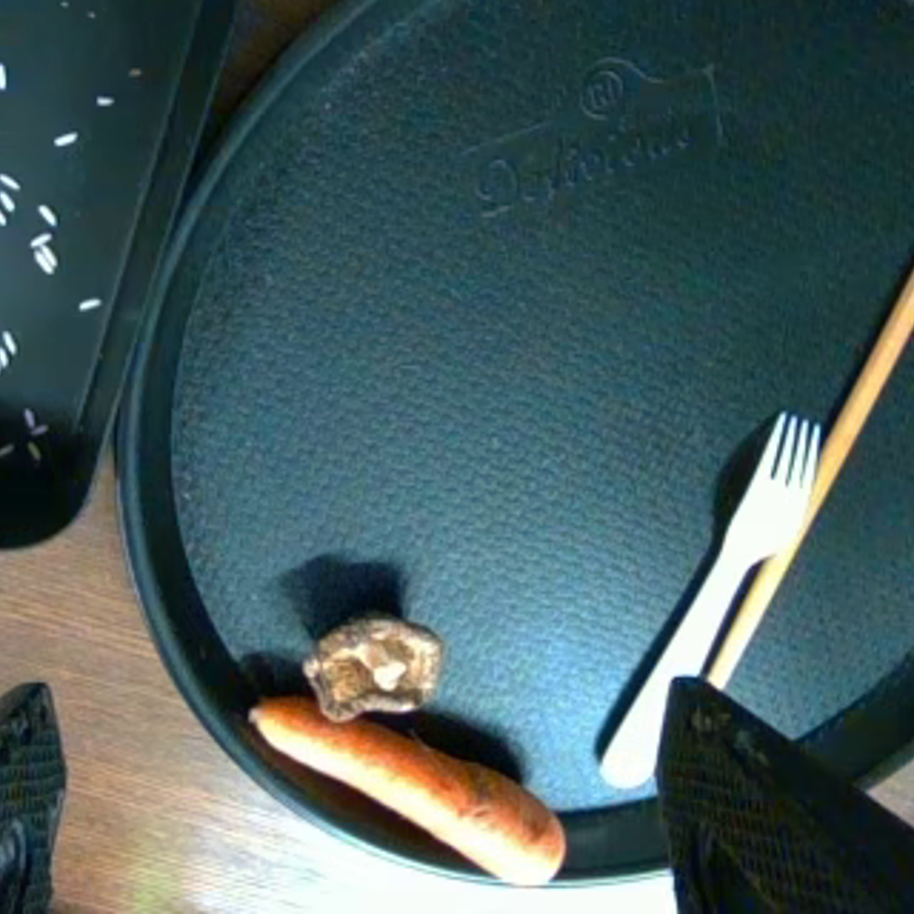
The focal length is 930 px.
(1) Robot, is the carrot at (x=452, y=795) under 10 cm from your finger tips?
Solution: no
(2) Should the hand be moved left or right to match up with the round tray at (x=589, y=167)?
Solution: right
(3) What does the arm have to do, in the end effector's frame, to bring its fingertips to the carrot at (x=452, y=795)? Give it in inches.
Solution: right: 1.2 in / down: 7.9 in / forward: 6.5 in
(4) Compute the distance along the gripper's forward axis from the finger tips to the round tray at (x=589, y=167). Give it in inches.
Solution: ~8.8 in
